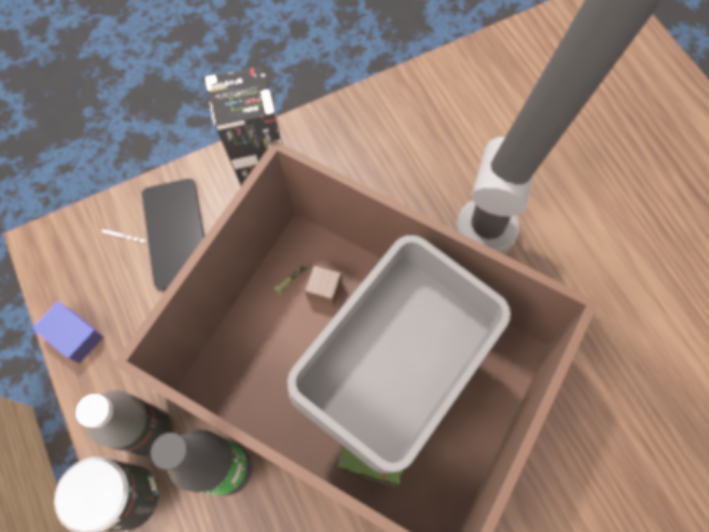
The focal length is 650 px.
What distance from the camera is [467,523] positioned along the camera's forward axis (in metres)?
0.707

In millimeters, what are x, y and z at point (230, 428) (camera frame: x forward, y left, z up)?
(635, 119, -157)

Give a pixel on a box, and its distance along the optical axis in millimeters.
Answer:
(243, 117), 720 millimeters

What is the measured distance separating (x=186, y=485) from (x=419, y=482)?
10.87 inches

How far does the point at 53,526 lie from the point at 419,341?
102.9cm

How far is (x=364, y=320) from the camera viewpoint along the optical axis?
704 millimetres

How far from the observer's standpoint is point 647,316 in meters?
0.831

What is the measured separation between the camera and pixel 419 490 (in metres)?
0.764

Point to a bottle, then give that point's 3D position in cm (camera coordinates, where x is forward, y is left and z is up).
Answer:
(124, 422), at (67.5, 23.4, -15.9)

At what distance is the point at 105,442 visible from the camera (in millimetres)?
679

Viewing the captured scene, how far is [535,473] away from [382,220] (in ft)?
1.157

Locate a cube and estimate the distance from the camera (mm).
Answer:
[323, 286], 822 mm

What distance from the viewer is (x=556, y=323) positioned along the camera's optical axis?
74.6 centimetres

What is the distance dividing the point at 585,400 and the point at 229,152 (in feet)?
1.735

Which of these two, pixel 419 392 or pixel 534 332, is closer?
pixel 419 392

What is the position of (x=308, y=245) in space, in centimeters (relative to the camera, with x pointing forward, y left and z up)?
(88.3, 6.1, 2.8)

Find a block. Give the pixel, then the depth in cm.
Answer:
[68, 332], 82.0 cm

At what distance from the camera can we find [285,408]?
80.5cm

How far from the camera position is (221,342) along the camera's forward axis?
2.753 ft

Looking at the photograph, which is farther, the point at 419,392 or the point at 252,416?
the point at 252,416

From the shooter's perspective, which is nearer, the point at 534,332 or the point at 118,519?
the point at 118,519
